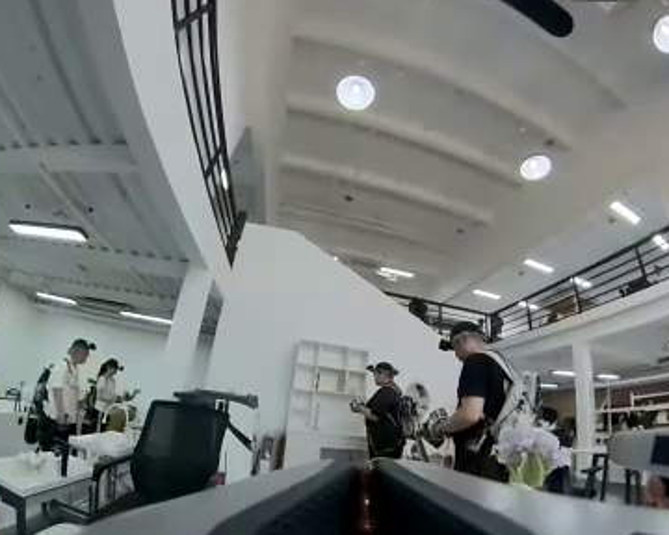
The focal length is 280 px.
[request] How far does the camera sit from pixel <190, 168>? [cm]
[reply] Close to 238.0 centimeters.
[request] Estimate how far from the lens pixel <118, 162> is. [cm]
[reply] About 190.0 centimeters from the camera.
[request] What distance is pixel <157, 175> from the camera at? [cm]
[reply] 189.6 centimeters or so.
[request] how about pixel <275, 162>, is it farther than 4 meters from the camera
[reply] Yes.
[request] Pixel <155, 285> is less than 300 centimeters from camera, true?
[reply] No.
